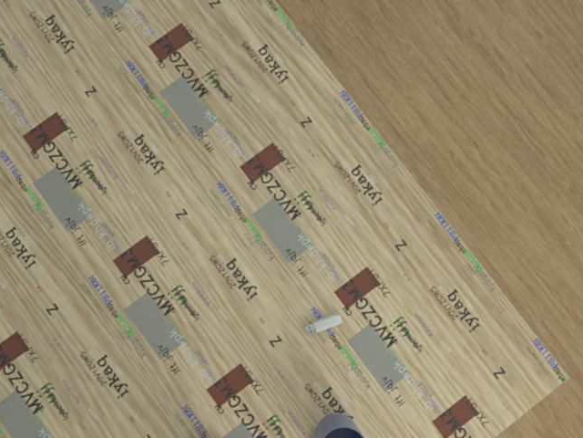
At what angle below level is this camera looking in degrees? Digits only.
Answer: 84
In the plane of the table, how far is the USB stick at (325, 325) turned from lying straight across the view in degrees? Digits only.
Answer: 20
